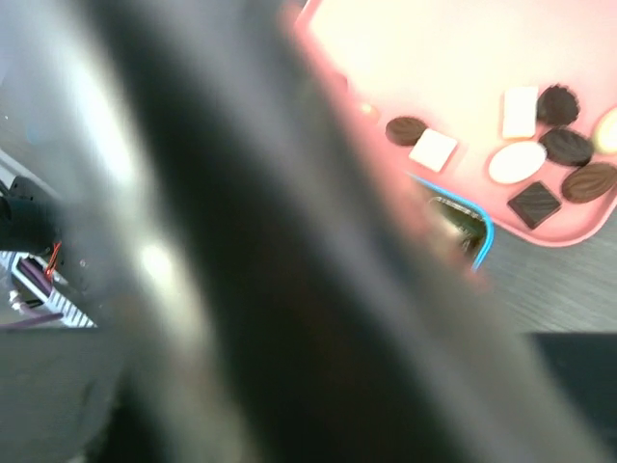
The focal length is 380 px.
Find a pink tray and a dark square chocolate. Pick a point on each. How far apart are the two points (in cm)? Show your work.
Pink tray: pixel (438, 62), depth ≈ 31.8 cm
Dark square chocolate: pixel (534, 204), depth ≈ 27.3 cm
Gap across the image ≈ 13.6 cm
Depth gap = 31.8 - 27.3 = 4.5 cm
Total distance = √(gap across the image² + depth gap²) = √(13.6² + 4.5²) = 14.3 cm
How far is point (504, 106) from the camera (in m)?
0.294
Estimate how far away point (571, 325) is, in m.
0.264
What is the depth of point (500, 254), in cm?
28.6
